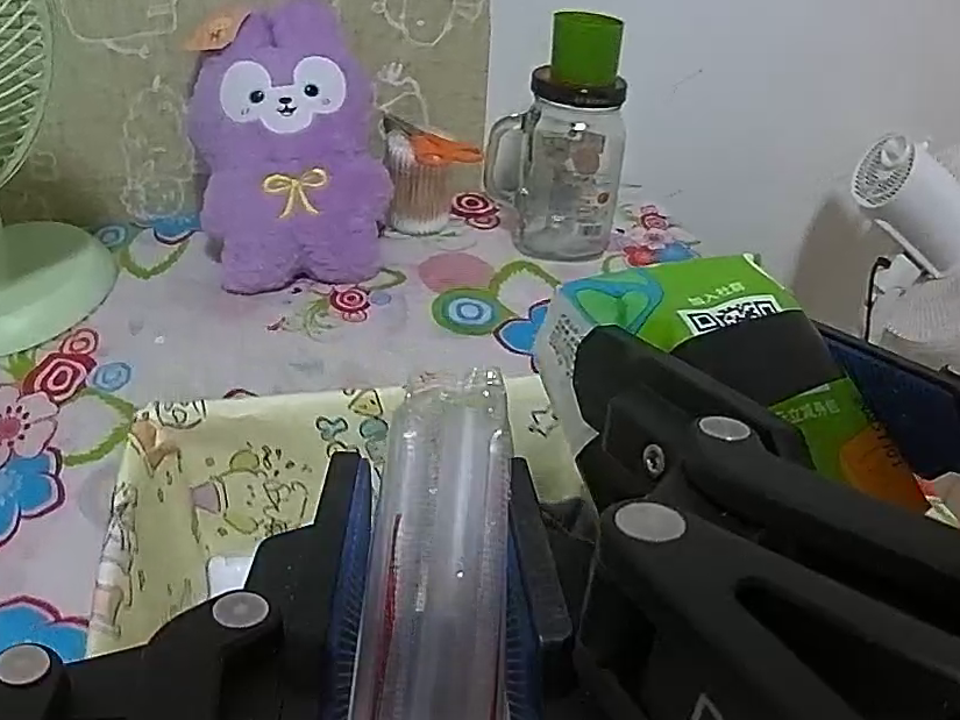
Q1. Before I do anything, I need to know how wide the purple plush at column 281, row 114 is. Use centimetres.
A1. 12.3

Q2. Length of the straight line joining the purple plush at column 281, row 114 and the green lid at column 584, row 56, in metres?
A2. 0.217

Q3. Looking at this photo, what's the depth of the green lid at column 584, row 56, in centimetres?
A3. 47.8

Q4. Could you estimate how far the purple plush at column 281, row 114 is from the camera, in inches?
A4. 19.0

